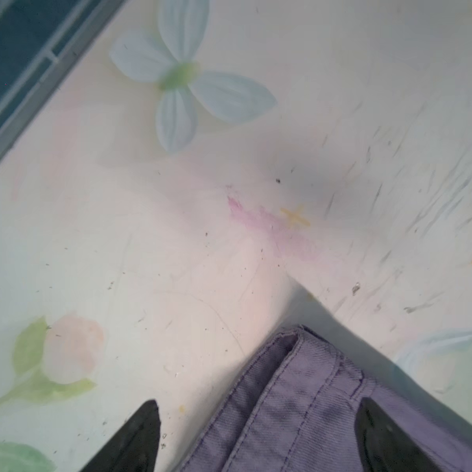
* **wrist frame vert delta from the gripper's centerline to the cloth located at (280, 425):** down by 9.2cm
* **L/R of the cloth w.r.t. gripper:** right
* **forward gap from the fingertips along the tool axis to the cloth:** 4.4cm
